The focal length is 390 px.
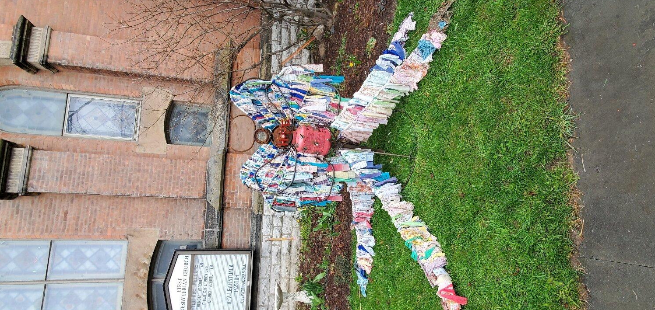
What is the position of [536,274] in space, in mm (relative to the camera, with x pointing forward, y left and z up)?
(3849, -2090, -1202)

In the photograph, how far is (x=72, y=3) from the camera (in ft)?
27.0

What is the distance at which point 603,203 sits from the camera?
339 cm

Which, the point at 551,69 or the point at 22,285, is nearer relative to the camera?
the point at 551,69

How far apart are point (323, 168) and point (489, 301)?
3.21 m

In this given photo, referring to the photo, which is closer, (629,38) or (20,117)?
(629,38)

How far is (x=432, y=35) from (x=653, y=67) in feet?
8.97

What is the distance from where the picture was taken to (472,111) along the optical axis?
484cm

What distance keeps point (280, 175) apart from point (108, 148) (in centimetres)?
411

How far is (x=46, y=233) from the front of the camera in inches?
293

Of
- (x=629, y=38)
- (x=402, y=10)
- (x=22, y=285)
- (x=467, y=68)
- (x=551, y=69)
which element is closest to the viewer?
(x=629, y=38)

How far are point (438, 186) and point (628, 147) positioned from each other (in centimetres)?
236

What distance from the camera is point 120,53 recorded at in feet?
26.0

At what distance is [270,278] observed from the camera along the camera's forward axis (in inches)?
336

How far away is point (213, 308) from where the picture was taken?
24.8 feet

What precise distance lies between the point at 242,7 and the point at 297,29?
259cm

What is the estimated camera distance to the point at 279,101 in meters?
6.21

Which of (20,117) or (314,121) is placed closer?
(314,121)

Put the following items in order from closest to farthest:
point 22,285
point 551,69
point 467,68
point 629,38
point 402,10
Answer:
1. point 629,38
2. point 551,69
3. point 467,68
4. point 402,10
5. point 22,285

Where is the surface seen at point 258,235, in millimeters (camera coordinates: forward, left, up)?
(8501, 1489, -1756)

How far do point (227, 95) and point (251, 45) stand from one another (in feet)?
5.17

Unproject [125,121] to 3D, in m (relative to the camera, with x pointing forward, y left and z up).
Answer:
(8.27, 4.20, 0.70)

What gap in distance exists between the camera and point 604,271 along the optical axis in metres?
3.36
